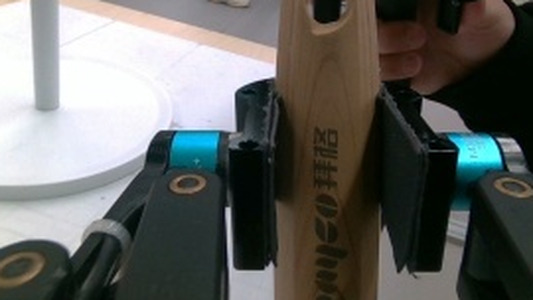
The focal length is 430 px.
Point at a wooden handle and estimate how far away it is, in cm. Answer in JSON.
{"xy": [326, 58], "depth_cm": 8.2}
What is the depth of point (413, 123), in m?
0.08
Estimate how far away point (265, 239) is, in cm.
7.5
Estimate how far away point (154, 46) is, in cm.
53.9
